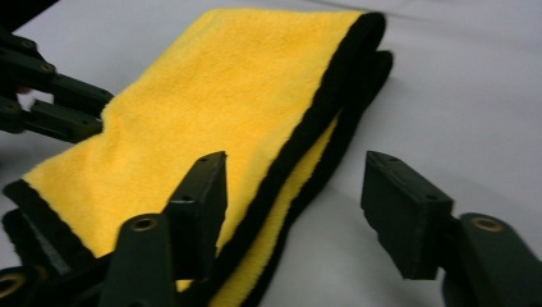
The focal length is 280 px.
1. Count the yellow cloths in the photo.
There is one yellow cloth.
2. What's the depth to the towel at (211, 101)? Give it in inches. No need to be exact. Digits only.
6
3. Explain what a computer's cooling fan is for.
It moves air through the computer to carry heat away from its components.
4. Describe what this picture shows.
A folded yellow cloth with black edging lies on a pale surface, with black gripper parts in the foreground and another dark gripper-like device at the left touching the cloth.
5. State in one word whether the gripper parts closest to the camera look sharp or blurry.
Blurry
